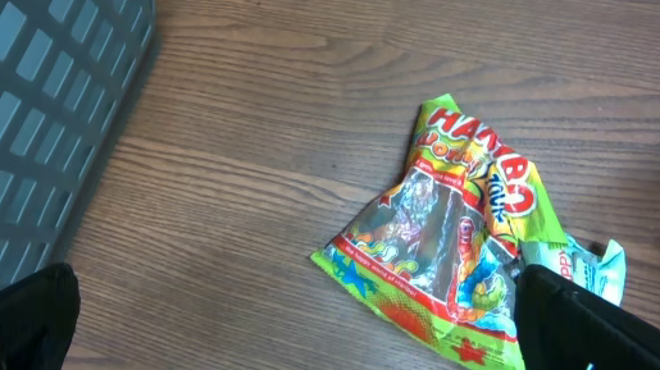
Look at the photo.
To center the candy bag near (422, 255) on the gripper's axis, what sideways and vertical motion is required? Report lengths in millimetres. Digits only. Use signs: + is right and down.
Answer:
84, 111
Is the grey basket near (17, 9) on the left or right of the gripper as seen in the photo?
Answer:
left
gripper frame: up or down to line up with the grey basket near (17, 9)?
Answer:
up
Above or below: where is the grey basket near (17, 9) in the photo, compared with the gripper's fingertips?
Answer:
above
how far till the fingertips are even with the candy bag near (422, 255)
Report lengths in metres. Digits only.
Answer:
0.137
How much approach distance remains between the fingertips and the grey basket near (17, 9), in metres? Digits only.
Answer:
0.133
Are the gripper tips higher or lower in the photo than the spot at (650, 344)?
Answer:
higher
